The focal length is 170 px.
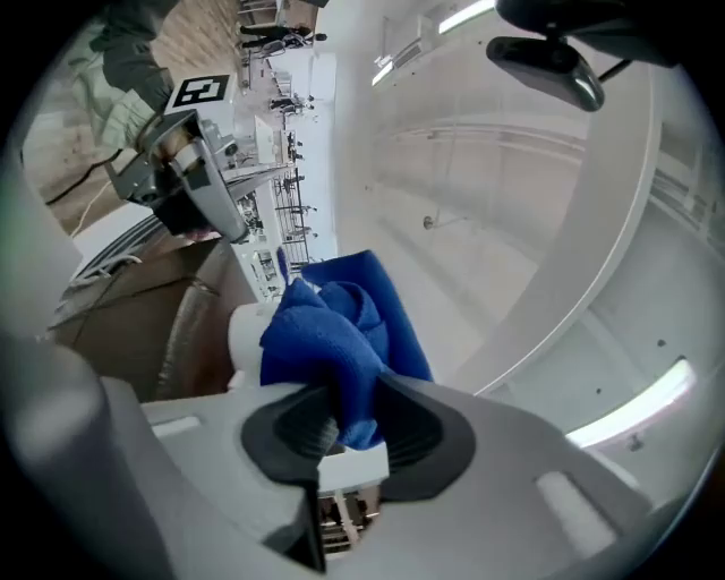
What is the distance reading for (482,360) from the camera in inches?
33.17

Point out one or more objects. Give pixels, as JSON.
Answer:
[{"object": "cloth", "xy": [329, 329]}]

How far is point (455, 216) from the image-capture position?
8.485 ft

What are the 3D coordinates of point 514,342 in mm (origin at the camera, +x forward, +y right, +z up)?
(637, 724, -259)

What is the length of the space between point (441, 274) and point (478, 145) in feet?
7.617

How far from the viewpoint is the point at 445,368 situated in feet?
10.697

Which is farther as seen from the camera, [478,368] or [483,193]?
[483,193]

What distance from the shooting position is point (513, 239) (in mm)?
1730

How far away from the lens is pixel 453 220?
264.1 cm

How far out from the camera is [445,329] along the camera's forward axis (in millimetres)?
3242

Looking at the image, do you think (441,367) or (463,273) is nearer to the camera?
(463,273)

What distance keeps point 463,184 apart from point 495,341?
8.626 ft

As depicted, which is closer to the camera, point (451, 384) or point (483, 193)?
point (451, 384)

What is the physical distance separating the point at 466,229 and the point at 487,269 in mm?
730

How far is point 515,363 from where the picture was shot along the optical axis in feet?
2.073

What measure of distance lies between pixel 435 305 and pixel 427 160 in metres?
3.004

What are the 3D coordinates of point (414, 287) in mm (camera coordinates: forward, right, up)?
(4170, 1272, 33)

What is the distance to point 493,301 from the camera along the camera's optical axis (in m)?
2.188
